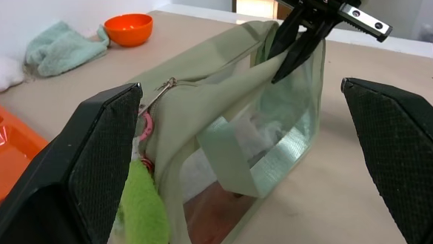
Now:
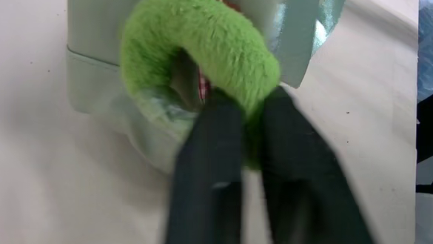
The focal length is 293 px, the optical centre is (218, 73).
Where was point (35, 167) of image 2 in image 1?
out of view
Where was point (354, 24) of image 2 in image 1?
hidden
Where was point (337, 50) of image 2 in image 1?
hidden
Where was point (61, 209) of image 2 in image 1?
out of view
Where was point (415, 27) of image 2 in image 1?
out of view
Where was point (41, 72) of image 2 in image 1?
out of view
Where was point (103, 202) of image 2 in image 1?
out of view
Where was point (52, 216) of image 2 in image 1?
out of view
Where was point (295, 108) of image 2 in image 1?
on the gripper
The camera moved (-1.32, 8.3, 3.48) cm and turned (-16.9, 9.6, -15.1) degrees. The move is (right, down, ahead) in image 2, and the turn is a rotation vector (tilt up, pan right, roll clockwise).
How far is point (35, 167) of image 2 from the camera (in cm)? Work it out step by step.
Match in image 1: out of view, so can't triangulate
Depth ≈ 16.1 cm
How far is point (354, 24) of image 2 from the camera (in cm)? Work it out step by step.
Match in image 1: hidden, so can't triangulate
Depth ≈ 39.9 cm
